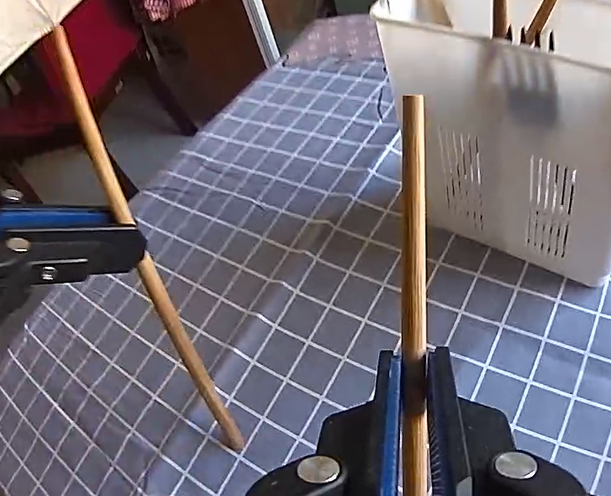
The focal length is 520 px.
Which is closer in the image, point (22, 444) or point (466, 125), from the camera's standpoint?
point (466, 125)

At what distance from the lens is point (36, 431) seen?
0.328 meters

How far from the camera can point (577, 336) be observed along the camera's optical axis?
0.254 m

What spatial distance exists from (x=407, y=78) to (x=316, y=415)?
0.185m

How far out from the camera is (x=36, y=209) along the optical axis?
162mm

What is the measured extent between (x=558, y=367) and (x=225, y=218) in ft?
0.857

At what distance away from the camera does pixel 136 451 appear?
296 millimetres

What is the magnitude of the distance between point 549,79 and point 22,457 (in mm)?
404

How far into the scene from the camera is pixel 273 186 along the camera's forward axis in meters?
0.403

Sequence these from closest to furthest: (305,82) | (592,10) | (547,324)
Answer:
(592,10) < (547,324) < (305,82)

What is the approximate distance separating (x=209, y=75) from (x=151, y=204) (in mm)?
1212

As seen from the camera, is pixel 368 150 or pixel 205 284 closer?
pixel 205 284

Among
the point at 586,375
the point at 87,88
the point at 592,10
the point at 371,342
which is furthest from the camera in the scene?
the point at 87,88

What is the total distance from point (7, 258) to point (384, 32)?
184 mm

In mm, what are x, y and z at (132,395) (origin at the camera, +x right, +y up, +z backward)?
(-118, -96, -323)

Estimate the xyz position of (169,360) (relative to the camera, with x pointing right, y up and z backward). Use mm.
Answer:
(-92, -73, -331)

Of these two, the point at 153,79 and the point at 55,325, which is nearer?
the point at 55,325

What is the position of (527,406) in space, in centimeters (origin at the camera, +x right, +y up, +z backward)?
(11.3, -8.4, -24.3)

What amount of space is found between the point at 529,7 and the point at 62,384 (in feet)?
1.271

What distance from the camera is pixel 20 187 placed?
1492mm

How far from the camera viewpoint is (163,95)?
161.3 cm

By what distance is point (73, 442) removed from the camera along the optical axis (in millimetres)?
313

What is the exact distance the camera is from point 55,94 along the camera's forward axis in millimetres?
1173
